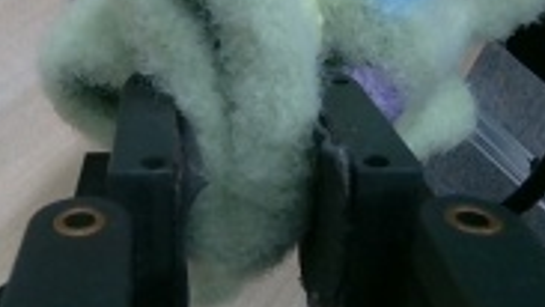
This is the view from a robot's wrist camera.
**Please estimate how far the surface at (349, 272) lies from the surface at (382, 31). Use mm. A rough figure will do.**
Roughly 36 millimetres in a straight line.

**Let me know whether the surface at (349, 272) is farther from the camera than 54 millimetres. True or false?**
true

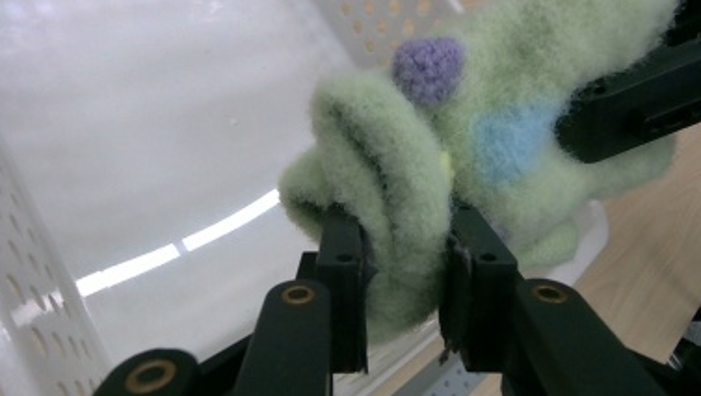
**Please estimate how far the surface at (92, 71) lies from the surface at (519, 47). Use mm. A rough figure will do.**
Roughly 203 millimetres in a straight line.

**Let me know whether the surface at (17, 237) is farther from the camera than 300 millimetres. True or false?**
false

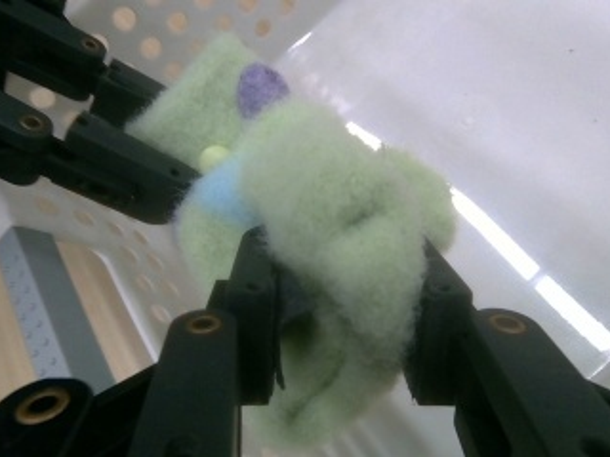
**Please estimate how far the surface at (138, 212) lies from the surface at (563, 299). Use mm. A rough figure will do.**
Roughly 141 millimetres in a straight line.

**Let me know whether the surface at (563, 299) is farther from the camera than 100 millimetres. True or false?**
true

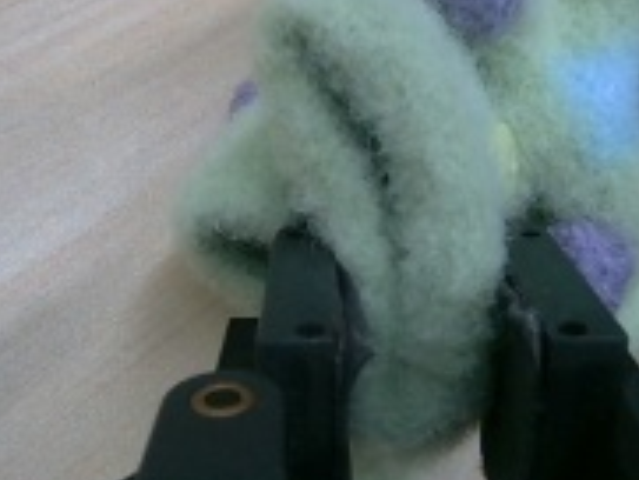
**Please estimate how far the surface at (312, 435) lies from the surface at (541, 40). Use mm. A rough figure will do.**
Roughly 53 millimetres in a straight line.

**Let me know whether the surface at (443, 33) is farther from the camera than 45 millimetres. True or false?**
true

